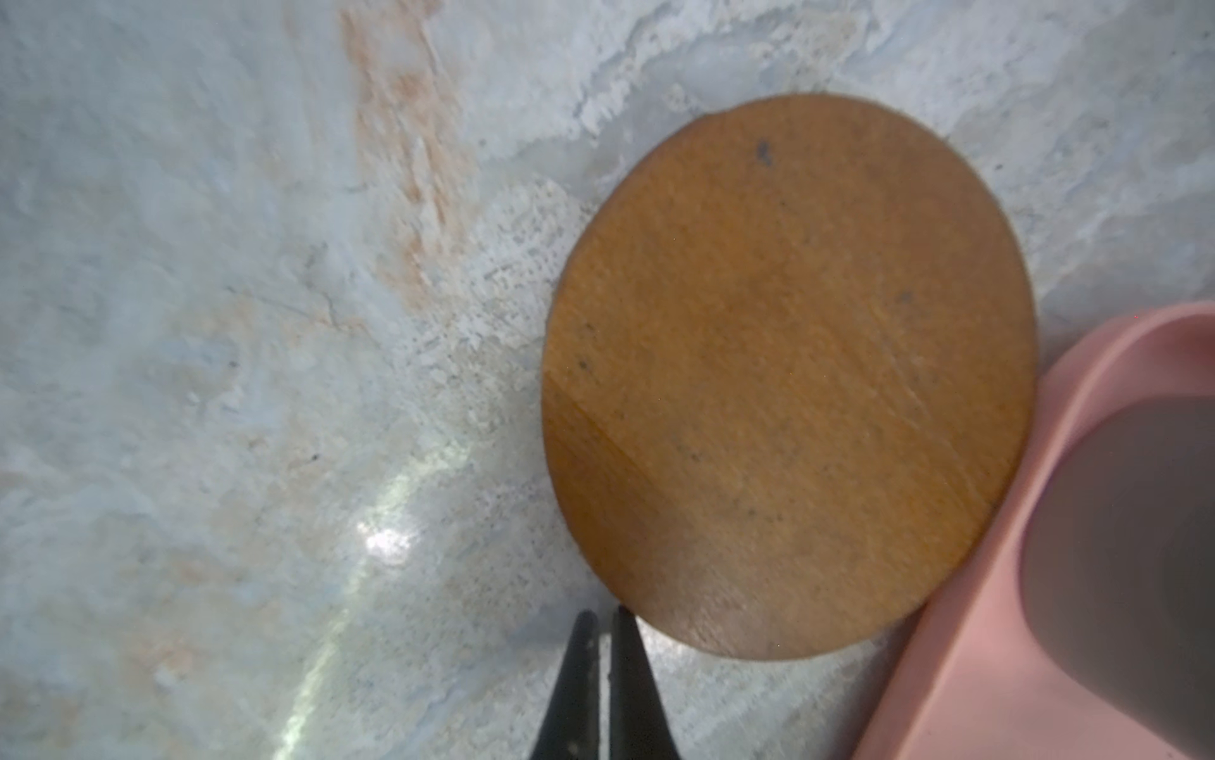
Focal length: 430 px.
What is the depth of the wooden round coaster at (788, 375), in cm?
8.5
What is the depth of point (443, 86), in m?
0.078
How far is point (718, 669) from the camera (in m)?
0.104
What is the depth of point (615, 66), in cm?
8.2
